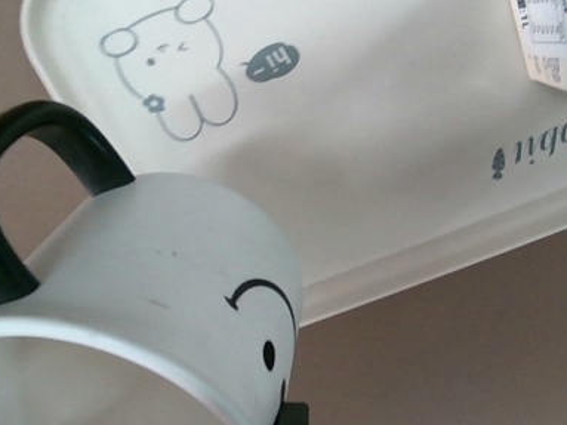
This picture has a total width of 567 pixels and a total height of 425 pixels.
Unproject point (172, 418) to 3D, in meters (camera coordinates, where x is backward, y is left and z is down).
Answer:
(-0.201, 0.039, 0.072)

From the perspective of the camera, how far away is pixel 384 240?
0.321 meters

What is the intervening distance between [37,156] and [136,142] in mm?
54

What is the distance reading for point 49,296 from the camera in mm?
123

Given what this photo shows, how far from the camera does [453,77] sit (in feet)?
0.944

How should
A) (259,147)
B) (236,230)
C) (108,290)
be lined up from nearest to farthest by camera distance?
1. (108,290)
2. (236,230)
3. (259,147)

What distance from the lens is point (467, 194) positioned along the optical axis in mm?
311

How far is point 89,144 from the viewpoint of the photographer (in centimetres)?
15.8

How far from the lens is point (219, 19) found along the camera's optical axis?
0.912 feet

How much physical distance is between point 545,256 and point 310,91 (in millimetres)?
167

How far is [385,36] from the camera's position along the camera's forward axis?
0.280m

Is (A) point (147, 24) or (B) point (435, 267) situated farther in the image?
(B) point (435, 267)

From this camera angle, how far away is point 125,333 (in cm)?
11.8

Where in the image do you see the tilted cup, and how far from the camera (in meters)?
(108, 330), 0.117 meters

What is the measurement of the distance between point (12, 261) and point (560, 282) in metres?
0.306

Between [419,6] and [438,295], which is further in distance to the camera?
[438,295]

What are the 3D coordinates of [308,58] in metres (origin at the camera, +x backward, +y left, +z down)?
(-0.284, -0.013, -0.076)

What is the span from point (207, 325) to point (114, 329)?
22 millimetres
